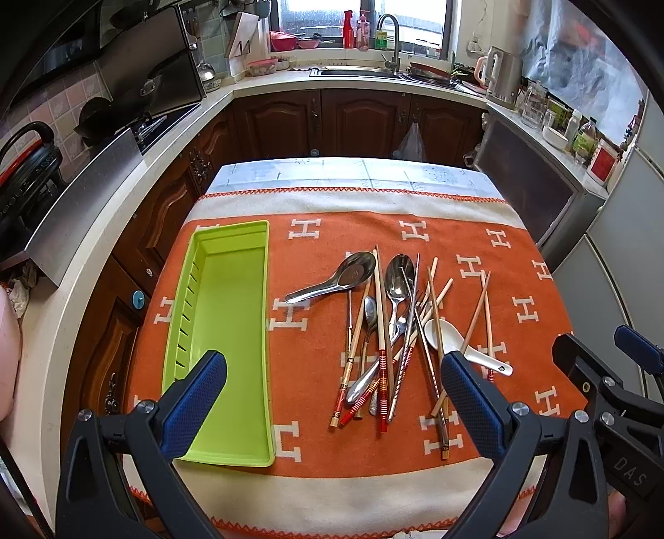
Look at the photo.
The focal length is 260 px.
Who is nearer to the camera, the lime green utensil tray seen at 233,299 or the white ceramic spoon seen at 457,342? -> The nearer one is the white ceramic spoon.
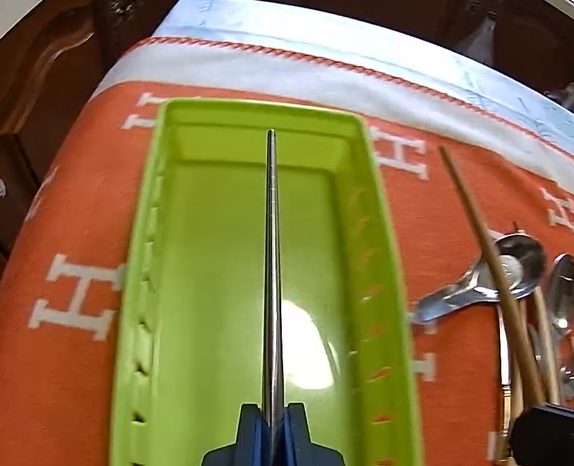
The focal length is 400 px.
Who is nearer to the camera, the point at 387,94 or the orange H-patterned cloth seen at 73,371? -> The nearer one is the orange H-patterned cloth seen at 73,371.
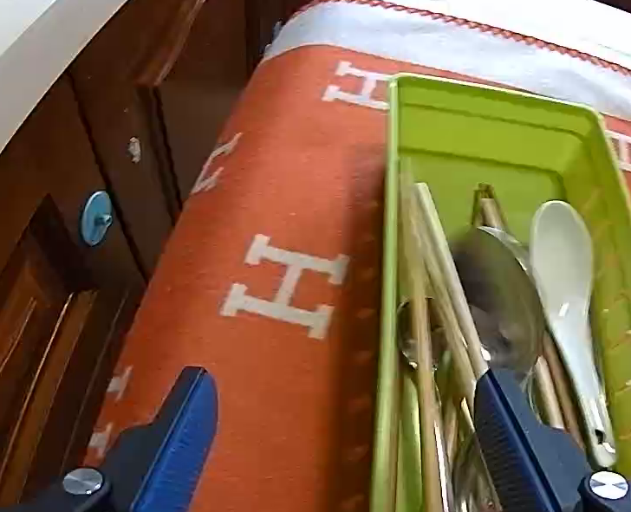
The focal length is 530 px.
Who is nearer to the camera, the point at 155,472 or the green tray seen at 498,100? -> The nearer one is the point at 155,472.
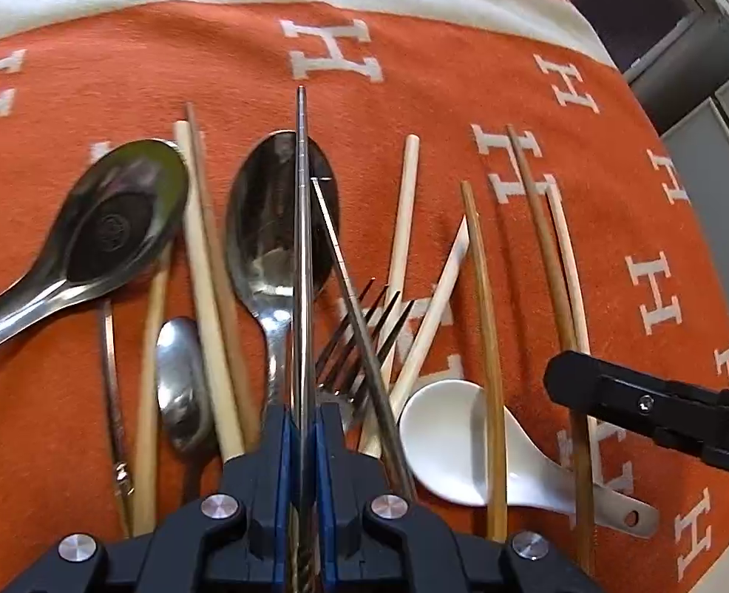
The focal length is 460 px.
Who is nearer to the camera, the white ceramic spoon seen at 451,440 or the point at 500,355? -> The nearer one is the white ceramic spoon seen at 451,440.
